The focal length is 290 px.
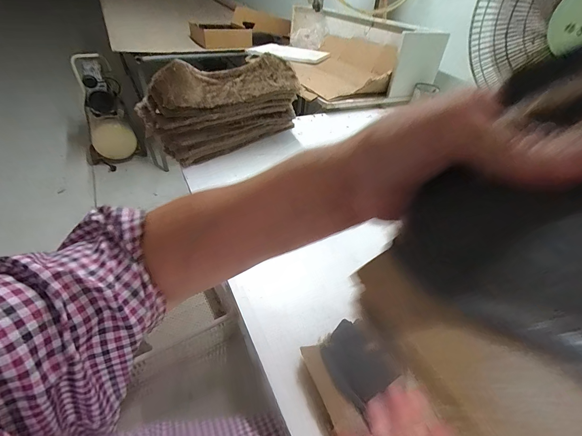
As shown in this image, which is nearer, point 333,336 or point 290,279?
point 333,336

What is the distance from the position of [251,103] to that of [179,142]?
0.637ft

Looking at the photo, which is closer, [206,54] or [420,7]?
[420,7]

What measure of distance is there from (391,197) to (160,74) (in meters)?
0.659

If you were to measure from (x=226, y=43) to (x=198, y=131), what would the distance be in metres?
1.284

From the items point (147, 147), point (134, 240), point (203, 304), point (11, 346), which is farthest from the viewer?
point (147, 147)

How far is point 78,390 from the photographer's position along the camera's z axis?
8.15 inches

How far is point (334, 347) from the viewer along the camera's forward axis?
0.377 metres

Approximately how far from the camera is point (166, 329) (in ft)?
3.692

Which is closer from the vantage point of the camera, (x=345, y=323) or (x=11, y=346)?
(x=11, y=346)

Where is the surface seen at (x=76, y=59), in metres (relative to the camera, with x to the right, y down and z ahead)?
(-1.308, -0.967, 1.775)

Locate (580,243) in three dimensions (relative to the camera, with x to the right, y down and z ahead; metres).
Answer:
(0.096, 0.008, 0.097)

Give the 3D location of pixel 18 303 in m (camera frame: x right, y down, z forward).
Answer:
(-0.163, 0.051, 0.174)

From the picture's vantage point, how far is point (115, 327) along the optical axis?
222mm

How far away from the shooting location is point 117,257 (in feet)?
0.780

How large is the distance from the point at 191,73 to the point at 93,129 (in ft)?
4.946

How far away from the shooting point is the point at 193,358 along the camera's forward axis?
3.536 ft

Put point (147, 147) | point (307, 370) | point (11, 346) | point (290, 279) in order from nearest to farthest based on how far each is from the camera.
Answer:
point (11, 346) → point (307, 370) → point (290, 279) → point (147, 147)

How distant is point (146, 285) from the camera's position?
0.235m

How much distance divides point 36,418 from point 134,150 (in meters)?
1.968

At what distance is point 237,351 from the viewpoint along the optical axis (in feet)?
3.658

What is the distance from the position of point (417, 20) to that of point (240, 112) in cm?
104.5

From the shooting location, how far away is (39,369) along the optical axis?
17.5 cm
